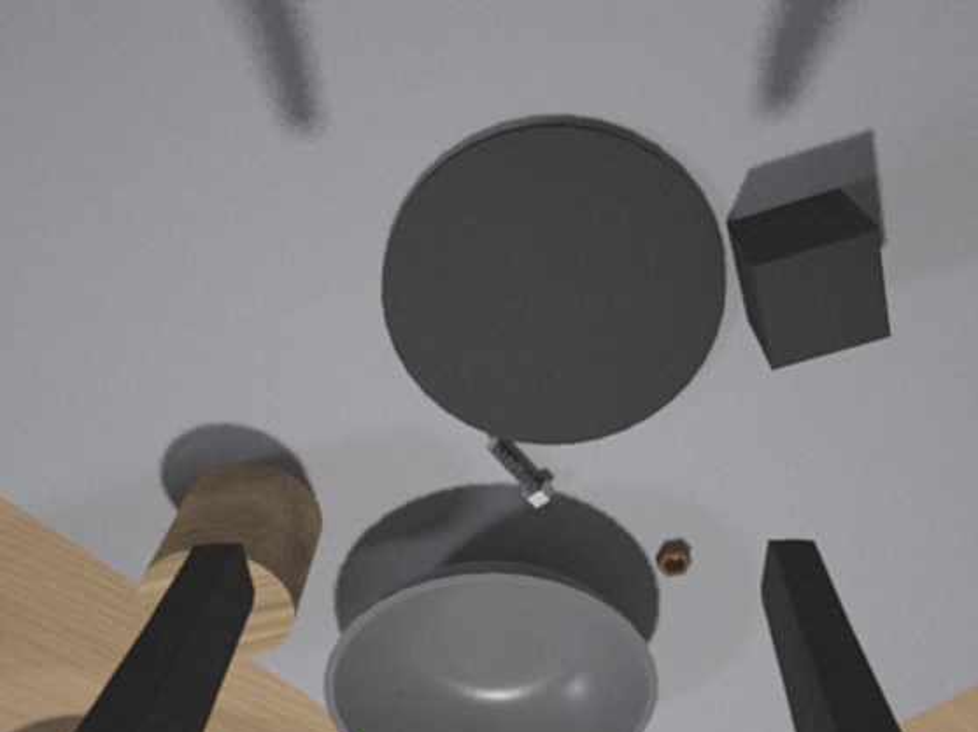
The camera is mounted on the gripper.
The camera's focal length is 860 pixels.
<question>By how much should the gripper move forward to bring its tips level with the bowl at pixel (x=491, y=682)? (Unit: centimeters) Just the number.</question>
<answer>9.6</answer>
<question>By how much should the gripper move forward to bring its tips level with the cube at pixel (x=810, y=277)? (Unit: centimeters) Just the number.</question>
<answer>7.5</answer>
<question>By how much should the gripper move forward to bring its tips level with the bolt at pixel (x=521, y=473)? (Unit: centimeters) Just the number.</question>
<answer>9.5</answer>
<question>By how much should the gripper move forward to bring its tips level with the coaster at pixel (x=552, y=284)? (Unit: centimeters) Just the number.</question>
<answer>9.8</answer>
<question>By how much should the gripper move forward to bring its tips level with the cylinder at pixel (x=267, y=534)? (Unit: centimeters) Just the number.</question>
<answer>7.2</answer>
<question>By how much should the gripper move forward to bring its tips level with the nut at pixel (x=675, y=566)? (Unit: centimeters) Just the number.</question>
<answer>10.0</answer>
